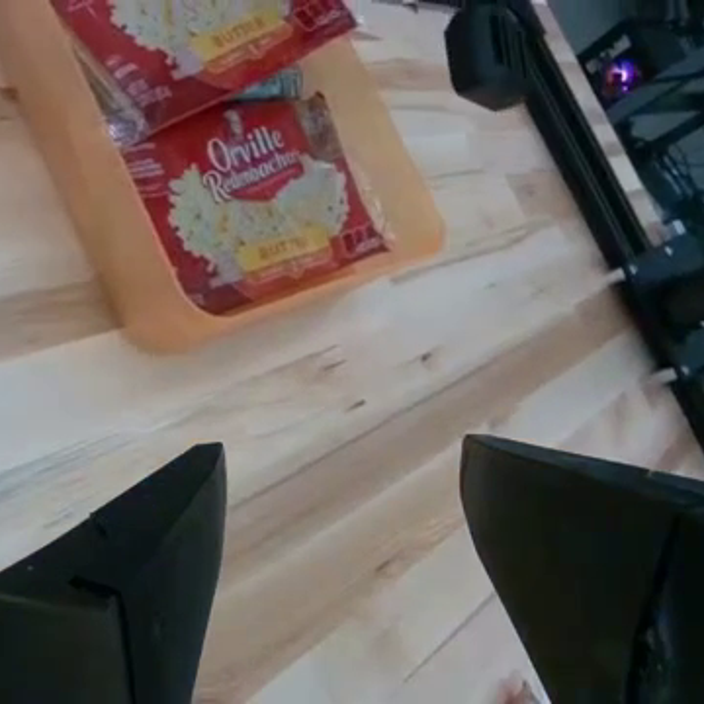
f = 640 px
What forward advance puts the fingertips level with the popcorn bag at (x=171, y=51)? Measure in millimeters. Still 248 millimeters.
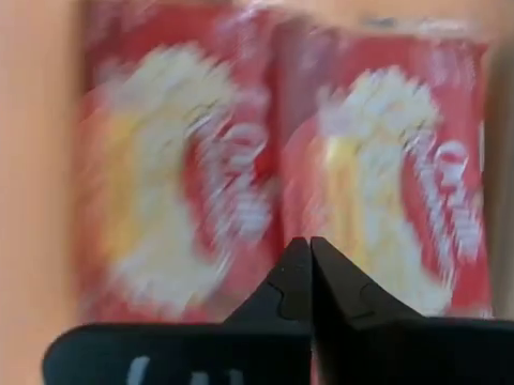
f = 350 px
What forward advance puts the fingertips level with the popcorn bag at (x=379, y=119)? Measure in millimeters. Still 67 millimeters.
